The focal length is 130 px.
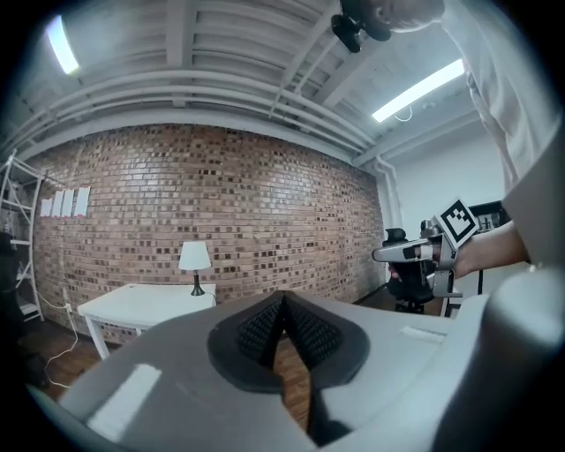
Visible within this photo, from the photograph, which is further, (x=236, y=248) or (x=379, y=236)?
(x=379, y=236)

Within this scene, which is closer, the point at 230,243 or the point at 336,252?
the point at 230,243

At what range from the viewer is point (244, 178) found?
1.28m

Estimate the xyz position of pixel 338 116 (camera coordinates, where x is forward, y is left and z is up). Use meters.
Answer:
(1.358, -0.729, 1.402)

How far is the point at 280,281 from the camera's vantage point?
1.31 meters

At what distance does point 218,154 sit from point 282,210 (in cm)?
90.1

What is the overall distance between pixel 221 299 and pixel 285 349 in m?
0.83

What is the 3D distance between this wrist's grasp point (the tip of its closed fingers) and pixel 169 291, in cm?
112.4

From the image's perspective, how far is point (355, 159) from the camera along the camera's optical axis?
6.957 feet

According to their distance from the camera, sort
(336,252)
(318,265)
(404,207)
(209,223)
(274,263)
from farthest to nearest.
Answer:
(404,207) > (336,252) > (318,265) > (274,263) > (209,223)

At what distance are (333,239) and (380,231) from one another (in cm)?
145.4

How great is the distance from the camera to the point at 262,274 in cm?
124.2

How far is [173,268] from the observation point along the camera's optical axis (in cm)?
91.4

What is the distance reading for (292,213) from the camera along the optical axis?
4.843 feet

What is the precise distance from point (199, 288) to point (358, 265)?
2119 millimetres

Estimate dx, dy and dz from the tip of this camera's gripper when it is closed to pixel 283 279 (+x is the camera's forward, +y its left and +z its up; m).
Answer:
(1.220, -0.013, -0.507)

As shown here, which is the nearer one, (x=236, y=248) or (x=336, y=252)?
(x=236, y=248)

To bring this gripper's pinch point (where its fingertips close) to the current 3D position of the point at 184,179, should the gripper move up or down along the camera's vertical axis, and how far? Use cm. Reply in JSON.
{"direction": "up", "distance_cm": 47.8}

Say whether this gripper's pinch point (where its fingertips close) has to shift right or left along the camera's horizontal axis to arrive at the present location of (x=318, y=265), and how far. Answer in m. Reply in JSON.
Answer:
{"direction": "right", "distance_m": 0.431}

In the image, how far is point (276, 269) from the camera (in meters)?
1.31

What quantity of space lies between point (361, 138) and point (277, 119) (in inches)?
55.20

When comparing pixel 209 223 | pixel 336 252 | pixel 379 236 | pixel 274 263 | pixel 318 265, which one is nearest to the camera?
pixel 209 223

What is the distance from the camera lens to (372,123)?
5.742 feet

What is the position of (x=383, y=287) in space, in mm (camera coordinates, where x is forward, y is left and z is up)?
(2203, -2086, -1268)

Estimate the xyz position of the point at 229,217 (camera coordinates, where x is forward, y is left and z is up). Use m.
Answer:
(1.177, 0.485, 0.075)

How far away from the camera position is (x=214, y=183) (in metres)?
1.15

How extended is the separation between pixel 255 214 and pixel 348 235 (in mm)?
1382
